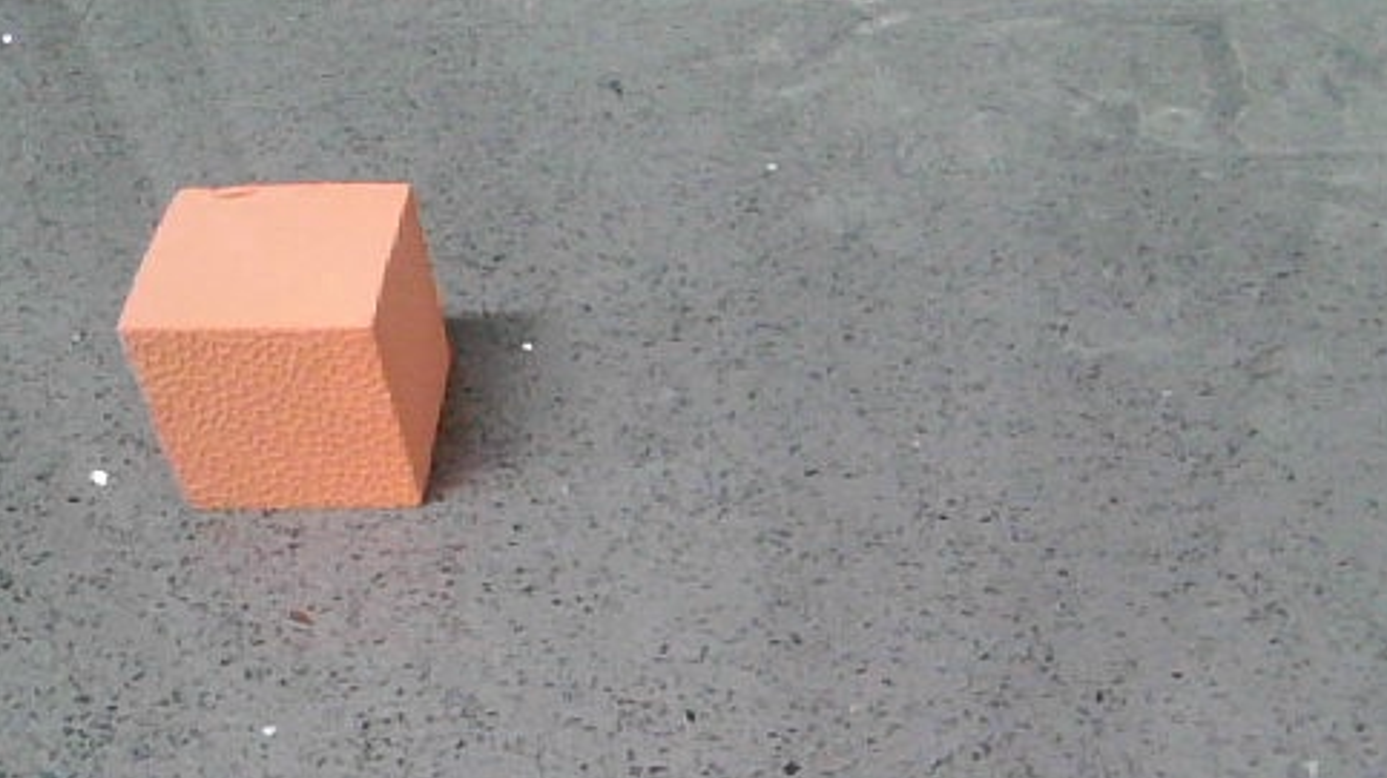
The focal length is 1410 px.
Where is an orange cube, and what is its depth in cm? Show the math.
Position in the image: (282, 328)
Edges: (284, 188), (284, 506)
Size in pixels = 506 - 188 = 318 px
Physical size ~ 8.1 cm
Depth = focal length * physical size / size in pixels = 1410 * 8.1 / 318 = 35.9 cm
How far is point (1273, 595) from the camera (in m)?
0.345
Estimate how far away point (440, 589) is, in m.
0.350
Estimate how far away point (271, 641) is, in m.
0.339
